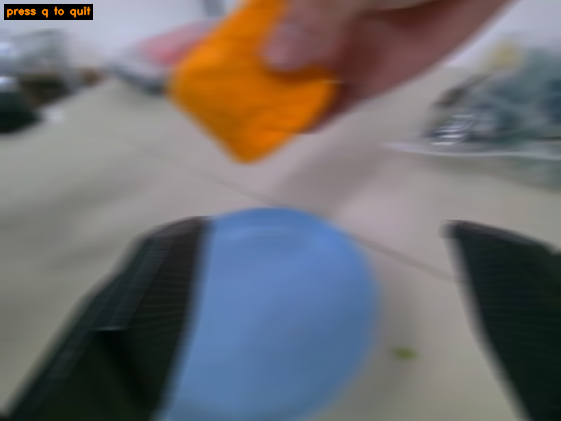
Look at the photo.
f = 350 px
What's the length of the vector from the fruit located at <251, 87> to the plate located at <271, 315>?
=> Roughly 20.1 centimetres.
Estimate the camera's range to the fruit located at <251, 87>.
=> Roughly 14.9 centimetres.
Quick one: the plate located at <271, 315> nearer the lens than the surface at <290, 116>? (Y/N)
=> N.
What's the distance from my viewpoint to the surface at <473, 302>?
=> Roughly 9.0 centimetres.
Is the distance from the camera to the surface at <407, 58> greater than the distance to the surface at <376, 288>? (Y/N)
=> N.
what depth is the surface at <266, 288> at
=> Roughly 31.4 centimetres.
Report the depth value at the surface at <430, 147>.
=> Roughly 38.9 centimetres.
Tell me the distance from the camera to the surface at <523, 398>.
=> Roughly 7.0 centimetres.
